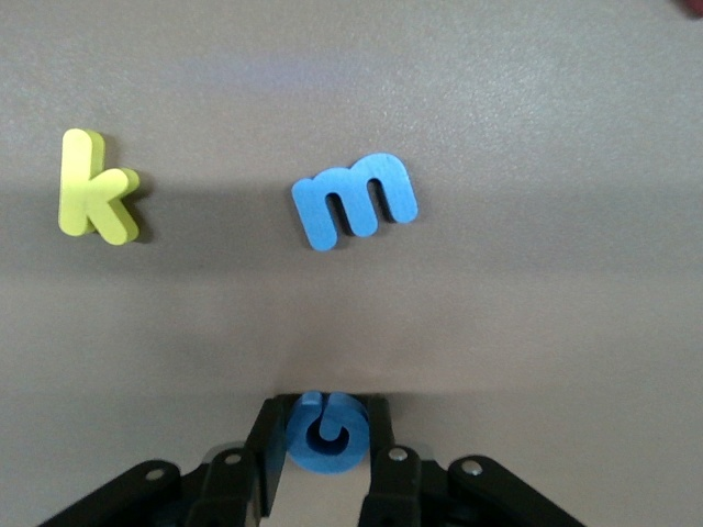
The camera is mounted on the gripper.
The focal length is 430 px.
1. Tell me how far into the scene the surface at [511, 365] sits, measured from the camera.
That's 15.6 centimetres.
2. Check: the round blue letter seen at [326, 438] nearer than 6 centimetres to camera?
no
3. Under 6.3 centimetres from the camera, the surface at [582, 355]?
no
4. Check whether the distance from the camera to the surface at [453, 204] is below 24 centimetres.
yes
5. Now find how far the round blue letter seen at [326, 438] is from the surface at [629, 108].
Close to 15.1 centimetres.
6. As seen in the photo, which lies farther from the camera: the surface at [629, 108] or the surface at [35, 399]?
Probably the surface at [35, 399].
